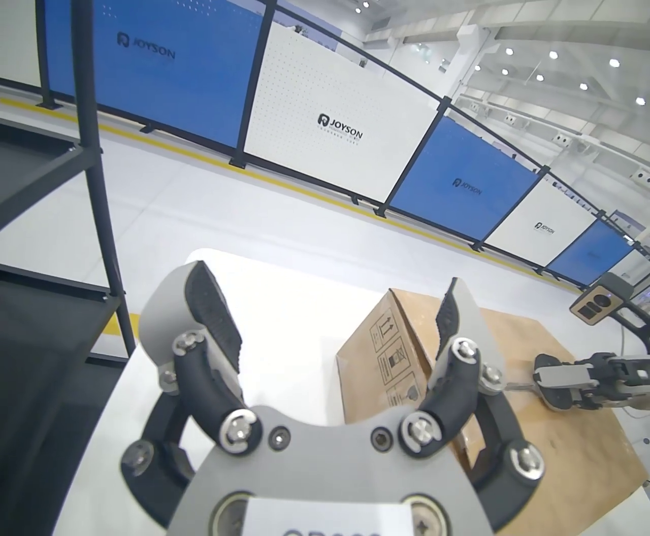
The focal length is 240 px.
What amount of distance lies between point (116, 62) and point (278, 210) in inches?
60.50

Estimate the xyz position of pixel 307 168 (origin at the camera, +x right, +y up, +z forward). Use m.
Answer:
(-0.214, 0.920, 2.222)

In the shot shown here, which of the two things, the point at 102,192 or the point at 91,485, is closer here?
the point at 91,485

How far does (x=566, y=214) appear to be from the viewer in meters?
2.82

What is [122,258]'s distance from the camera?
104.8 cm

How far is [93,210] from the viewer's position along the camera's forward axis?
1.316 ft

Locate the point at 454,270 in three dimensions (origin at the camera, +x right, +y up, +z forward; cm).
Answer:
(119.8, -2.3, 235.6)

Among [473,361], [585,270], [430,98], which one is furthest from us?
[585,270]

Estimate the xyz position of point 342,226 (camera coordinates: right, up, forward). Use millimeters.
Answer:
(99, 356, 2092)

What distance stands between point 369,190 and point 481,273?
1.49 m

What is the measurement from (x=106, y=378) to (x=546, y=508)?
99.3cm

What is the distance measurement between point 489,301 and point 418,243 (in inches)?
32.90

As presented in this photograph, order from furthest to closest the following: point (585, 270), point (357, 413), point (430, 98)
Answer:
point (585, 270), point (430, 98), point (357, 413)

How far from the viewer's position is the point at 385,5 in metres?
5.24

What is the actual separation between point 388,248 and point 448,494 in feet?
7.05

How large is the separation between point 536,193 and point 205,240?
3326 mm

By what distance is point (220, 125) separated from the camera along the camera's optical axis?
1.91 meters

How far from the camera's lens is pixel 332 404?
32.8 cm

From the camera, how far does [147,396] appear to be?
250 millimetres

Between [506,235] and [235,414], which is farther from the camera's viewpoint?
[506,235]

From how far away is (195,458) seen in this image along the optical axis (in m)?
0.23

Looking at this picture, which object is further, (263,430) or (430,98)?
(430,98)

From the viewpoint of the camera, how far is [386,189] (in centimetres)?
244.8
